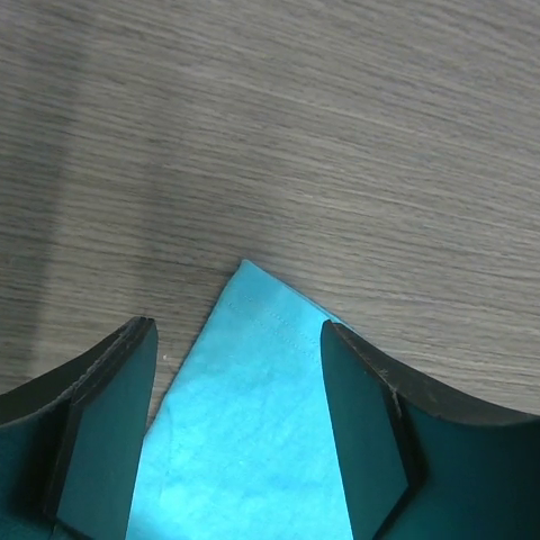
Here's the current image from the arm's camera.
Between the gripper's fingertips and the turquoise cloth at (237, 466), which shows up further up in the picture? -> the gripper's fingertips
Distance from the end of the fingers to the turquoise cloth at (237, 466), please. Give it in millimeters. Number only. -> 77
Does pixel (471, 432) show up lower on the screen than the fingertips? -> yes
